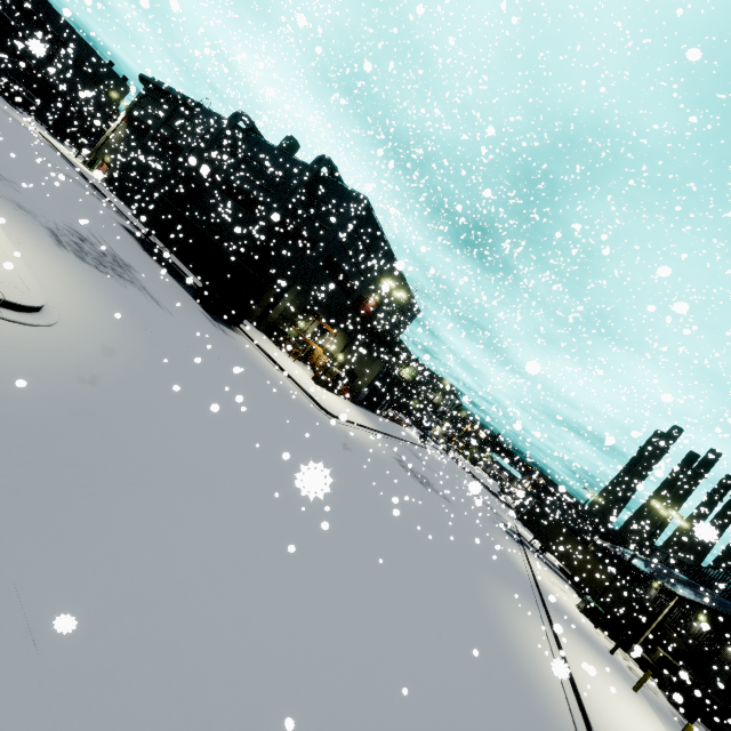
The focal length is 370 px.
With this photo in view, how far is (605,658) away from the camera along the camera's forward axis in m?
19.1

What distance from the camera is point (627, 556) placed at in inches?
1492

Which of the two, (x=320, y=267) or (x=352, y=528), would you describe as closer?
(x=352, y=528)

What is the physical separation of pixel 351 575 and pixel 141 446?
5484 mm

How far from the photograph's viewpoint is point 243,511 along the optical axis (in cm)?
775

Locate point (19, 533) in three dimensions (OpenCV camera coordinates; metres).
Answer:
(-3.97, 1.94, 4.20)

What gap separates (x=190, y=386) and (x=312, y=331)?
27.0 m

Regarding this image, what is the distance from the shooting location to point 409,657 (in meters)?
7.51

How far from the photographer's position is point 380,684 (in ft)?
20.6

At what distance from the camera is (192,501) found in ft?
22.4

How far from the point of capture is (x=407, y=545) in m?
13.1

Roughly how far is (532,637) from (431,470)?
22782 millimetres

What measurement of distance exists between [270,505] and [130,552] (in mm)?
3885

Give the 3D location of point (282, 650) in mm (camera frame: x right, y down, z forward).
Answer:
(-1228, 4224, 5418)

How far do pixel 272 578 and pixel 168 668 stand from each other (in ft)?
8.46

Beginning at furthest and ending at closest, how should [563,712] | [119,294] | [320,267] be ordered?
1. [320,267]
2. [119,294]
3. [563,712]

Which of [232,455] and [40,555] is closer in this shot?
[40,555]

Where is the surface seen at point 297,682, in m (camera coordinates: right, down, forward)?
(-0.96, 4.45, 5.14)

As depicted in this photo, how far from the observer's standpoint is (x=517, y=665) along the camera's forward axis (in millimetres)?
11055

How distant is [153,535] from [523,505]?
4374 centimetres

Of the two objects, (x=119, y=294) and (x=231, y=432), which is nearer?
(x=231, y=432)

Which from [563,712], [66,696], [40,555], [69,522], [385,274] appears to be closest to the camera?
[66,696]

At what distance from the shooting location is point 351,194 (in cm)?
3256
